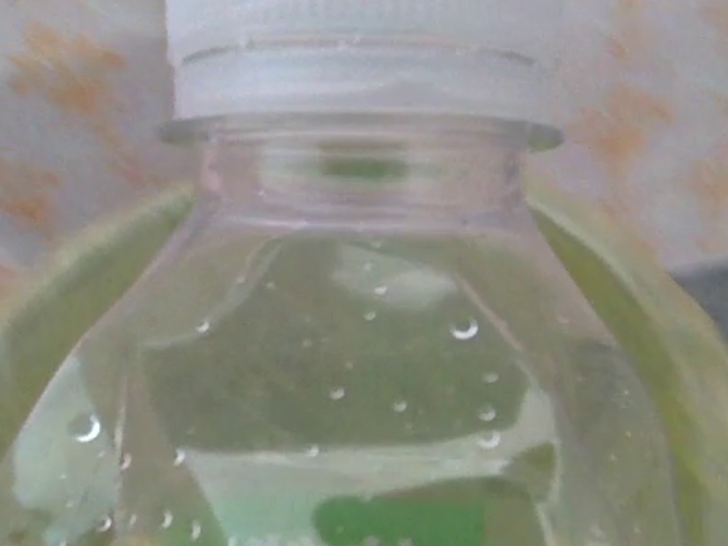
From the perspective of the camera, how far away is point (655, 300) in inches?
8.49

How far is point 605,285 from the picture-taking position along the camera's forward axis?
0.744 ft

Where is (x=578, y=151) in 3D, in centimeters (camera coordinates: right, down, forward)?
(13.1, -7.4, 44.3)

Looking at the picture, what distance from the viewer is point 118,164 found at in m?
0.419

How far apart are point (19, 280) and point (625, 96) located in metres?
0.405

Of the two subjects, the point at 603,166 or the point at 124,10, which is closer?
the point at 124,10

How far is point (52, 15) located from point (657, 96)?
32.6 cm

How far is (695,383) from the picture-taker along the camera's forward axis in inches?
8.19

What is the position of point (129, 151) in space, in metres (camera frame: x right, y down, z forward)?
(-0.134, -0.069, 0.413)

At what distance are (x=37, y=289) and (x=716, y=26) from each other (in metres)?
0.358

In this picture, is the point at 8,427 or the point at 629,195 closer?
the point at 8,427

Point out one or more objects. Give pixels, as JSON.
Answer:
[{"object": "clear green-labelled bottle", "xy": [353, 480]}]

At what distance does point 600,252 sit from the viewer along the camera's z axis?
23.1 cm

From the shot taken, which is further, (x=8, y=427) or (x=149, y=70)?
(x=149, y=70)

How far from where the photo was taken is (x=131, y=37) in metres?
0.360

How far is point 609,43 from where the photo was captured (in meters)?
0.386

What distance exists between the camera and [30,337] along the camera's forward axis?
275mm

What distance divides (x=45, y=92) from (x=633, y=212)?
0.370m
